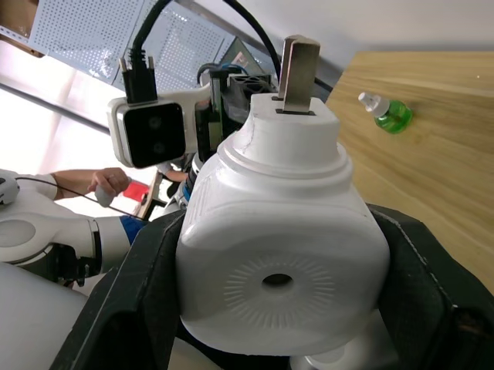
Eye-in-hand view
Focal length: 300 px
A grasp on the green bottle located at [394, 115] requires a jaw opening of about 4 centimetres.
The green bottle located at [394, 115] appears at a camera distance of 43 centimetres.
